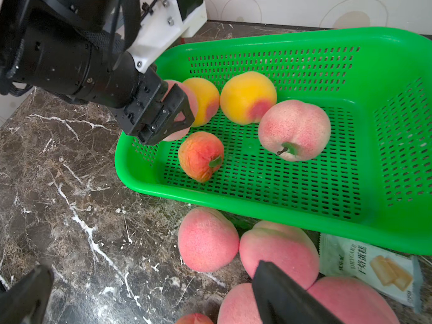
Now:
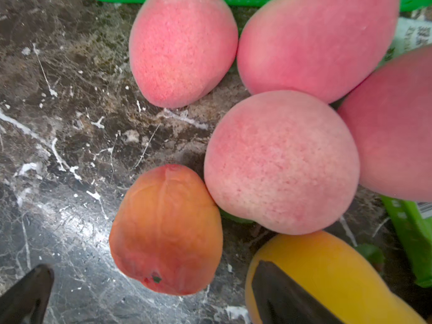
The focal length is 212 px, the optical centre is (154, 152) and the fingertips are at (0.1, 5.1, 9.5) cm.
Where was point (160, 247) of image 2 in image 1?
out of view
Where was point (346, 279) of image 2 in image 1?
out of view
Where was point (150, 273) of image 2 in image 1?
out of view
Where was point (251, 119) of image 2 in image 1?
[238, 305]
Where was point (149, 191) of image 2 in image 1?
out of view
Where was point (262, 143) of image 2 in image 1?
[242, 323]
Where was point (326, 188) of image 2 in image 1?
out of view
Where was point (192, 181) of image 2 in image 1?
out of view
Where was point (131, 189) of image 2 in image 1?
out of view
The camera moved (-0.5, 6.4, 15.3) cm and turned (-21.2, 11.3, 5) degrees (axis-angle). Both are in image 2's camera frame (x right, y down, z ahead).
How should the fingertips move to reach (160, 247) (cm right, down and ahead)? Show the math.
Match in image 1: out of view, so can't triangulate
Estimated depth: about 11.2 cm
Right of the camera: about 0.3 cm
Down from the camera: about 4.6 cm
Offset = (right, down, depth) - fingertips = (0.3, 4.6, 11.2) - (0.1, 5.1, 9.5) = (0.2, -0.5, 1.7) cm
Between the fingers? no
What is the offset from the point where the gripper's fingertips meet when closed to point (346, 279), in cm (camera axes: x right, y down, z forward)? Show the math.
Match in image 1: out of view, so can't triangulate
Estimated depth: about 10.1 cm
Right of the camera: about 9.2 cm
Down from the camera: about 5.7 cm
Offset = (right, down, depth) - fingertips = (9.2, 5.7, 10.1) - (0.1, 5.1, 9.5) = (9.1, 0.6, 0.6) cm
Between the fingers? no
